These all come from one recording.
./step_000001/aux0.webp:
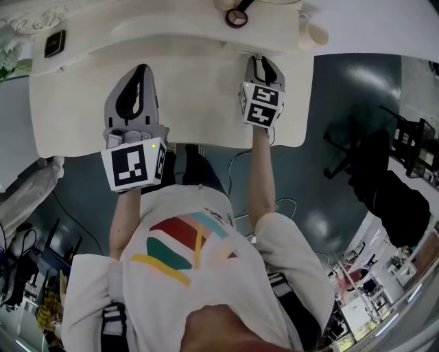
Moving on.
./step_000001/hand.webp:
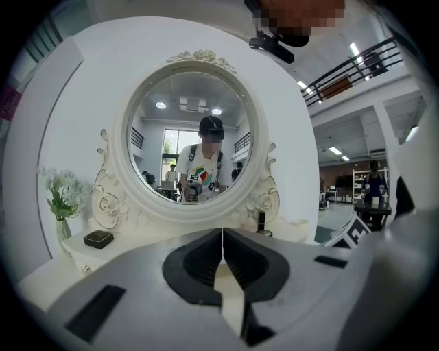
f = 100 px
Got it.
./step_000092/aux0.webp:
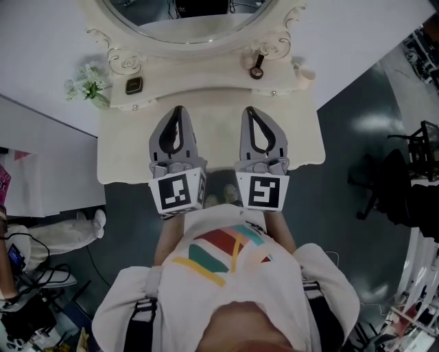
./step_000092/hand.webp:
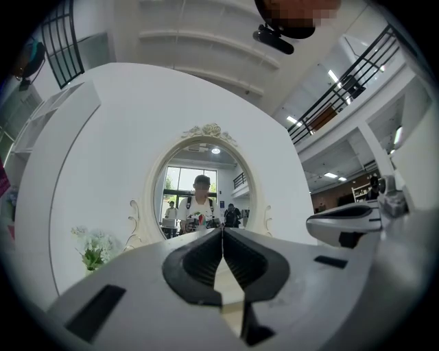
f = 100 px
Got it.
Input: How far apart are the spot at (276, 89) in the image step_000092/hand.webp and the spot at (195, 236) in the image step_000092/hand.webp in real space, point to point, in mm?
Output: 5371 mm
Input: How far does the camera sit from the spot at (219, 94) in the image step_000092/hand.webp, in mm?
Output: 844 mm
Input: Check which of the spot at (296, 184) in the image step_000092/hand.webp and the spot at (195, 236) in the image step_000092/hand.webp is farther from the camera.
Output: the spot at (296, 184) in the image step_000092/hand.webp
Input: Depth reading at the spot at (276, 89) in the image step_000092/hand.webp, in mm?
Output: 3230 mm
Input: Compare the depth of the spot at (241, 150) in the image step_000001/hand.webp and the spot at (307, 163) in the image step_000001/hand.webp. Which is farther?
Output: the spot at (307, 163) in the image step_000001/hand.webp
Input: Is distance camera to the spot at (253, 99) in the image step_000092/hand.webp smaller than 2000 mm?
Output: no
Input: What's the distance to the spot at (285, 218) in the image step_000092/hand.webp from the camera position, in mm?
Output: 515 mm
